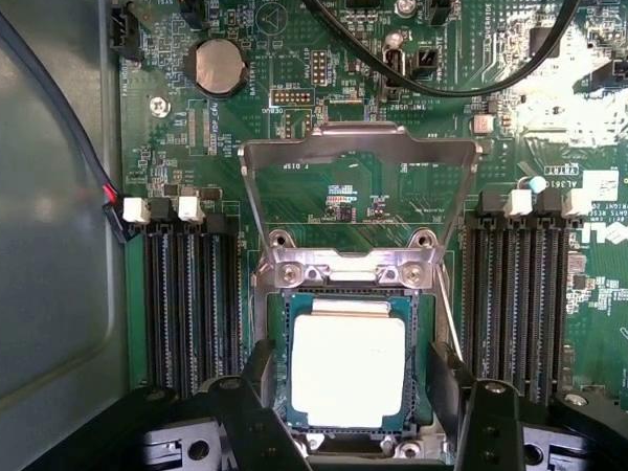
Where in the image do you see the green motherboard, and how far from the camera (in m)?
(569, 122), 0.155 m

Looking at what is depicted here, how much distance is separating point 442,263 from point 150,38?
0.145 m

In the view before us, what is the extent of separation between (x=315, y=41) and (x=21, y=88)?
0.326 feet

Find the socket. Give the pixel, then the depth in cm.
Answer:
[345, 273], 15.7 cm

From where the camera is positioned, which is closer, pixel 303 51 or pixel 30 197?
pixel 30 197

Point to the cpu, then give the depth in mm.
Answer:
[348,369], 156 mm

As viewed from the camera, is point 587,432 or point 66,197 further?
point 66,197

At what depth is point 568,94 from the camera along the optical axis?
0.508ft

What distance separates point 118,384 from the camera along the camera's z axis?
0.547 ft

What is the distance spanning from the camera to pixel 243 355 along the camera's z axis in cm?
16.6

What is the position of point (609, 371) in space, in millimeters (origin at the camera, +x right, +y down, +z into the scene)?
(117, 54, 159)

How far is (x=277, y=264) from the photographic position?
6.25 inches

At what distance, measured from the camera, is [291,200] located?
0.535ft

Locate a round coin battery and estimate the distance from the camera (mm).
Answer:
[216,67], 157 mm

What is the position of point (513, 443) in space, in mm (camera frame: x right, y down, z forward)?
(36, 38, 73)

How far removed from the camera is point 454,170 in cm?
15.8

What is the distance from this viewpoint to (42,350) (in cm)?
12.5

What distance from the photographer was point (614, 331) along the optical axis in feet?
0.519

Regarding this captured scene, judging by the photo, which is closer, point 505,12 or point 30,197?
point 30,197

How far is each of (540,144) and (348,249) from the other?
0.084m

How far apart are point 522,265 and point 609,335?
46 millimetres
